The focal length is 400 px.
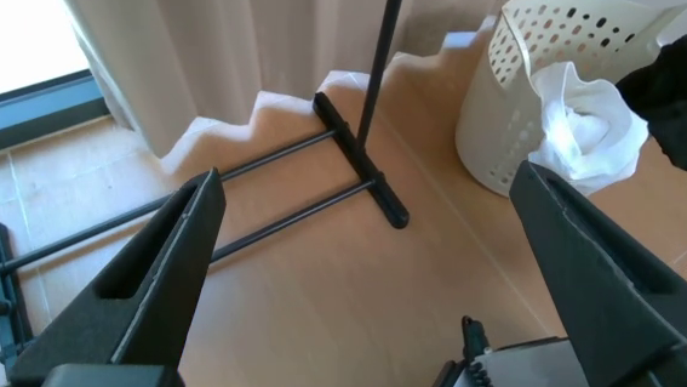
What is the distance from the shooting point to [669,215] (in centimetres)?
98.7

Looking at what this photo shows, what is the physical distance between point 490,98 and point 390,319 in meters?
0.48

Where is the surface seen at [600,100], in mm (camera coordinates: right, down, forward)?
(436, -158, 668)

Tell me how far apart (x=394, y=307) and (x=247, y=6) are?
657 millimetres

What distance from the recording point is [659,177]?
104.4 cm

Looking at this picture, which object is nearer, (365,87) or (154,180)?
(154,180)

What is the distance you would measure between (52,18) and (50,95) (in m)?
0.17

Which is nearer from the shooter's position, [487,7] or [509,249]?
[509,249]

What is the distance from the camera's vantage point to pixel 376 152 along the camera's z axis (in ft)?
3.22

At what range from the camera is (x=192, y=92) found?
0.84m

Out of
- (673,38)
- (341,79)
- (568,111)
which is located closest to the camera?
(568,111)

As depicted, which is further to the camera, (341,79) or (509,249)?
(341,79)

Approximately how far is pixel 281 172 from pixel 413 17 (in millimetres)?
521

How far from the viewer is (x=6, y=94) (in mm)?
862

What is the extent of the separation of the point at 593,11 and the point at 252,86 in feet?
2.53

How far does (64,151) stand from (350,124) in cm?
67.0

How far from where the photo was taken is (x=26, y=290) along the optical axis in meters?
0.74

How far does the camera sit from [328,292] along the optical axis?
0.80m

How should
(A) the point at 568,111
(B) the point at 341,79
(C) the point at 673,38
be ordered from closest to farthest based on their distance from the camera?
1. (A) the point at 568,111
2. (C) the point at 673,38
3. (B) the point at 341,79

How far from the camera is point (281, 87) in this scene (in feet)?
3.18

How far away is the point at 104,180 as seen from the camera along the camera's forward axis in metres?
0.86

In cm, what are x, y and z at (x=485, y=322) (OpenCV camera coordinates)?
(28.9, 26.3, 80.2)

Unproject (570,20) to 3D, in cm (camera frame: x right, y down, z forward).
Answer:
(51.0, -39.0, 88.7)
